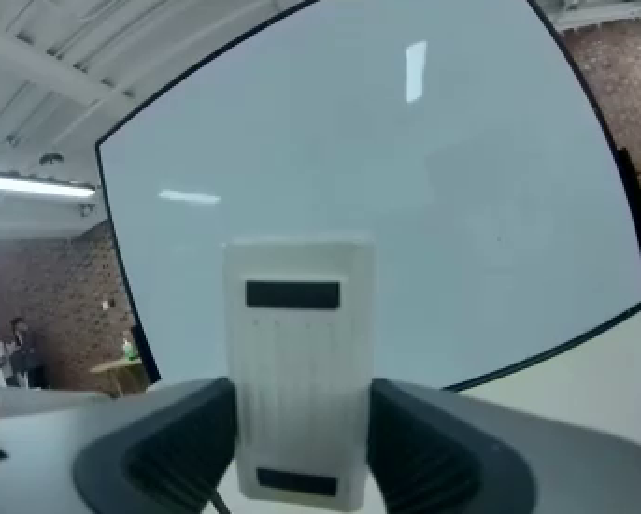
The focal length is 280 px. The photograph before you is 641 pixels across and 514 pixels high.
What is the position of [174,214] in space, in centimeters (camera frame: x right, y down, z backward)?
(-36.0, -10.2, -64.0)

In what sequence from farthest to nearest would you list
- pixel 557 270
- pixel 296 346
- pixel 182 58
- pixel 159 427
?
pixel 182 58 → pixel 557 270 → pixel 296 346 → pixel 159 427

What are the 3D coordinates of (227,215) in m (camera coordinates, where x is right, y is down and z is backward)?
(-0.210, -0.091, -0.610)

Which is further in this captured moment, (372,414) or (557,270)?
(557,270)

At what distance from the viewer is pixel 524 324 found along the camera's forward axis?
0.508m

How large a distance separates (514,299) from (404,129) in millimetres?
399

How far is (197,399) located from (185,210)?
0.637 metres

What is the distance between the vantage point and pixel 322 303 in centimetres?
9.5

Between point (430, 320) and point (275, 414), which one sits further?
point (430, 320)

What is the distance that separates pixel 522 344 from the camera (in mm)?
513

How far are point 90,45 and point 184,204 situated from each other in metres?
1.864

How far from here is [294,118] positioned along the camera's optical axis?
553 mm

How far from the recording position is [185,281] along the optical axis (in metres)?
0.654

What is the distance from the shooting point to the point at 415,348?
0.560 meters

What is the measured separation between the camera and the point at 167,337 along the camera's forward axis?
0.690 meters

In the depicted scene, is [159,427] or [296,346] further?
[296,346]

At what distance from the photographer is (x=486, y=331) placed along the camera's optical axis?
20.70 inches

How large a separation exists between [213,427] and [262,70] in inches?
26.74

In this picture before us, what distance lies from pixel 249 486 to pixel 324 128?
1.873 feet

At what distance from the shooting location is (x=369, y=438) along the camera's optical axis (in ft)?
0.332

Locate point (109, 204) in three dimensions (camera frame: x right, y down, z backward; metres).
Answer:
(-0.614, -0.142, -0.688)

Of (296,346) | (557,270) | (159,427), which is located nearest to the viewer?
(159,427)

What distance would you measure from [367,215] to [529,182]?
329mm
